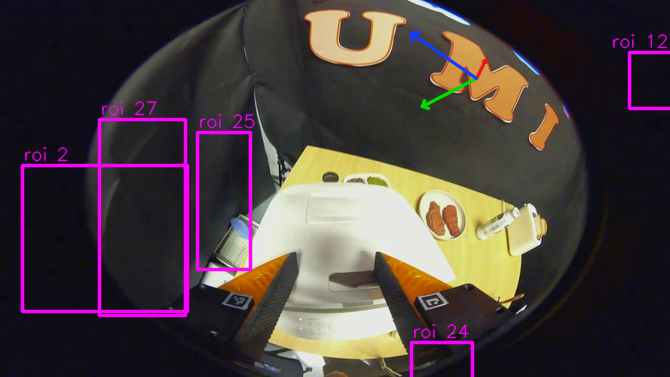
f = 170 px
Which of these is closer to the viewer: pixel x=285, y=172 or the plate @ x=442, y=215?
the plate @ x=442, y=215

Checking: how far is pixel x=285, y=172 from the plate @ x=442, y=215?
40.7 inches

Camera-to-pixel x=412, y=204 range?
20.1 inches

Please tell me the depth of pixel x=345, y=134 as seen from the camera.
27.6 inches

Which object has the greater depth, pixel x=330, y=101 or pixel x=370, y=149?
pixel x=370, y=149

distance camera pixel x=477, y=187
21.2 inches

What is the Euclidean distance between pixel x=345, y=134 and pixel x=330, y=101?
7.1 inches

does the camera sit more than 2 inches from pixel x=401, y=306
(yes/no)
yes

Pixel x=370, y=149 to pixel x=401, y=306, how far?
27.9 inches

